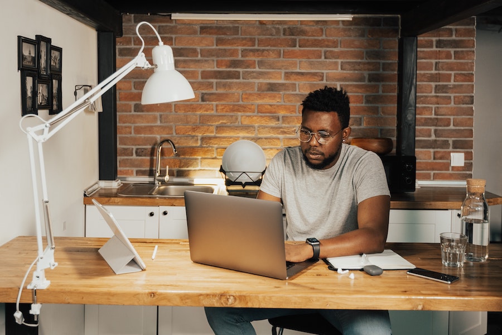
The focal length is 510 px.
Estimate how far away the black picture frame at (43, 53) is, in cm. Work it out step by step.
Endpoints: (43, 35), (43, 76)
Real size ≈ 19.7 cm
Size in pixels = 76 − 35 = 41 px
Distance from the camera = focal length × real size / size in pixels = 510 × 19.7 / 41 = 245.0 cm
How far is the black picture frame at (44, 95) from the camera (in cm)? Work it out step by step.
Endpoints: (44, 77), (43, 109)
Real size ≈ 15.9 cm
Size in pixels = √((44 − 43)² + (109 − 77)²) = 32 px
Distance from the camera = focal length × real size / size in pixels = 510 × 15.9 / 32 = 253.4 cm
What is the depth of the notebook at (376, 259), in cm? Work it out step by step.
Endpoints: (326, 261), (409, 262)
Real size ≈ 30.1 cm
Size in pixels = √((409 − 326)² + (262 − 261)²) = 83 px
Distance from the camera = focal length × real size / size in pixels = 510 × 30.1 / 83 = 185.0 cm
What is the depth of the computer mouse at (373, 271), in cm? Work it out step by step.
Endpoints: (363, 266), (382, 274)
Real size ≈ 6.6 cm
Size in pixels = √((382 − 363)² + (274 − 266)²) = 21 px
Distance from the camera = focal length × real size / size in pixels = 510 × 6.6 / 21 = 160.3 cm
